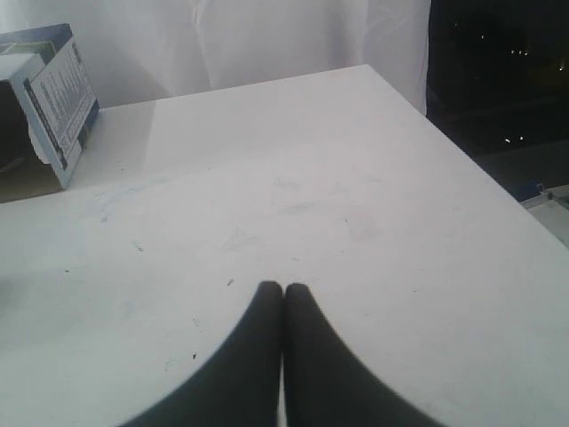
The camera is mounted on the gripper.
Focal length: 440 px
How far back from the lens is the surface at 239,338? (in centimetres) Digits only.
8.1
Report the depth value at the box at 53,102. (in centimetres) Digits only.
51.8
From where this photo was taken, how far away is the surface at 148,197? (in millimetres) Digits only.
476
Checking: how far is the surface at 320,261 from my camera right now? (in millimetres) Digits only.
355
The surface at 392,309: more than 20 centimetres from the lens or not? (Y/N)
Y.
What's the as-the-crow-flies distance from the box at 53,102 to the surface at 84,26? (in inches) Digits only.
9.2
